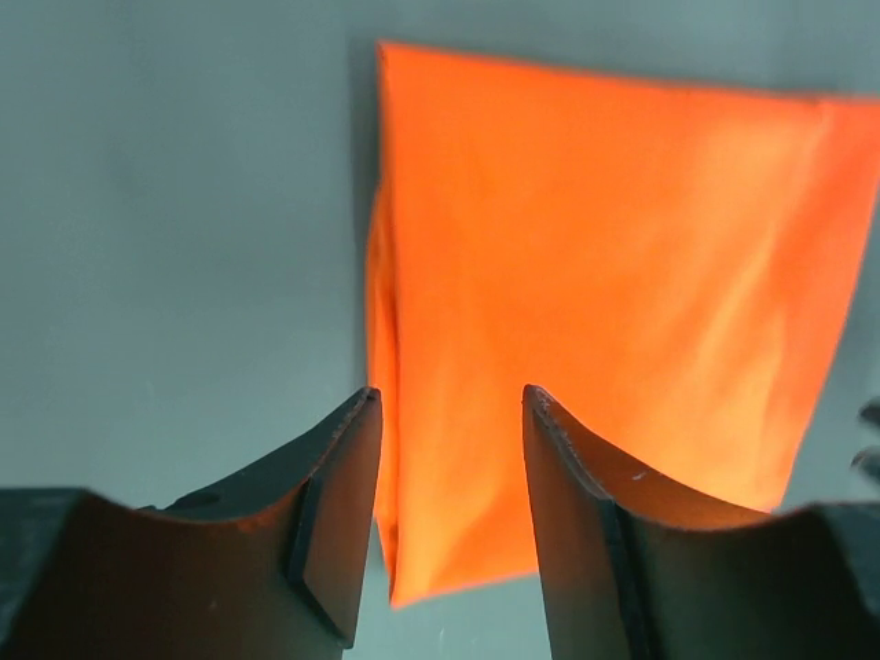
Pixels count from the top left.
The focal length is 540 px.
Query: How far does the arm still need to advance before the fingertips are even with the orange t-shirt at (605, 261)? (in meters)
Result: approximately 0.072 meters
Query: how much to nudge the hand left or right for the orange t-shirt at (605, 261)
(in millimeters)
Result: right by 59 millimeters
